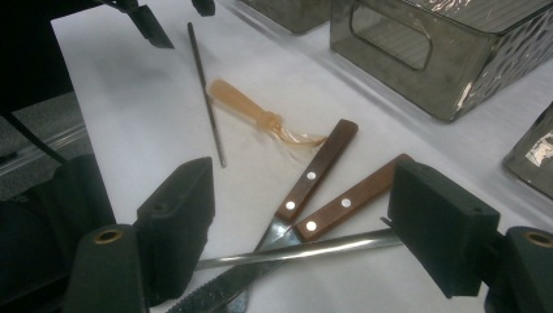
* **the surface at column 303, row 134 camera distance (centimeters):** 23
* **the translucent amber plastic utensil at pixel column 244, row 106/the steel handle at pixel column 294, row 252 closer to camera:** steel handle
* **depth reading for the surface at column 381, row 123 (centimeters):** 23
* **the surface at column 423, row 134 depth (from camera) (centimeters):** 22
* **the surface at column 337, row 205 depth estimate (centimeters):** 18
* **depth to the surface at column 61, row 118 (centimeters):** 126
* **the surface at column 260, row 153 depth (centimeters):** 23
